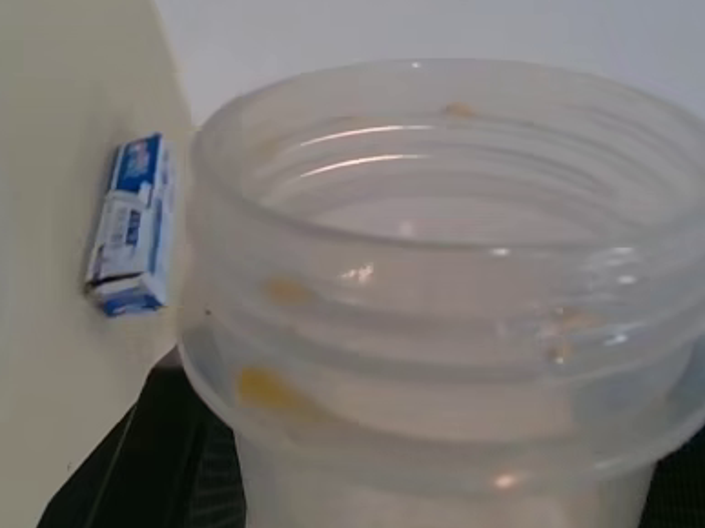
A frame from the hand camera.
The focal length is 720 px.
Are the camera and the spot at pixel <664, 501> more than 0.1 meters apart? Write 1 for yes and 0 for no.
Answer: 0
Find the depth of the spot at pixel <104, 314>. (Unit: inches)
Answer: 15.9 inches.
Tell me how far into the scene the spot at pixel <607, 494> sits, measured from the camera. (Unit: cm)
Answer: 7.0 centimeters.
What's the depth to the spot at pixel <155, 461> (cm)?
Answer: 6.5 centimeters.
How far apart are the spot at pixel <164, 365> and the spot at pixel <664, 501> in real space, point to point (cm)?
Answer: 5.4 centimeters.
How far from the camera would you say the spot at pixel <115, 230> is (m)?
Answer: 0.415 meters.
